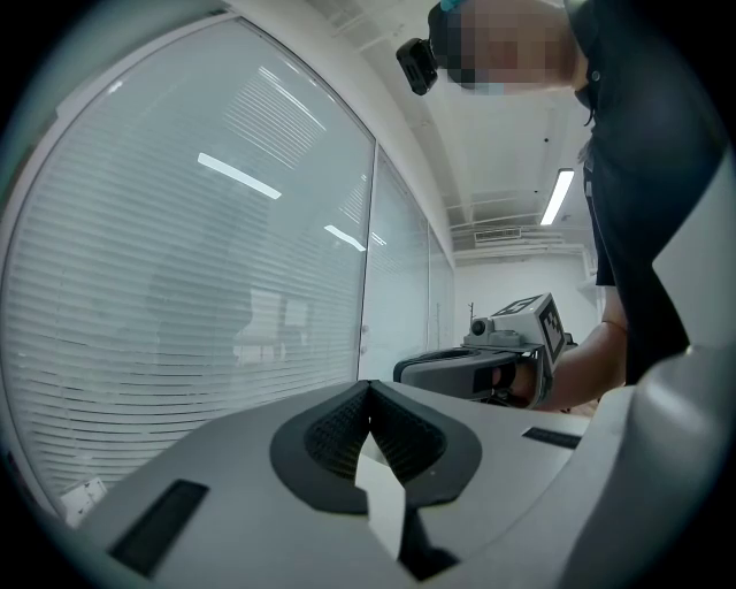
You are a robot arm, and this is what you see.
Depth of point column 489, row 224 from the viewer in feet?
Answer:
Seen from the camera, point column 489, row 224 lies at a depth of 9.1 ft.
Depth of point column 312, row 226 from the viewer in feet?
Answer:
Seen from the camera, point column 312, row 226 lies at a depth of 1.8 ft.
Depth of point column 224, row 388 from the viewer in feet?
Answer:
Seen from the camera, point column 224, row 388 lies at a depth of 1.1 ft.
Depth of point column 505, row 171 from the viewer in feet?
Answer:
Seen from the camera, point column 505, row 171 lies at a depth of 5.8 ft.
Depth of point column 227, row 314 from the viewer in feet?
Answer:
Seen from the camera, point column 227, row 314 lies at a depth of 1.1 ft.
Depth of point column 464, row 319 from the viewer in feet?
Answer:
Seen from the camera, point column 464, row 319 lies at a depth of 10.5 ft.
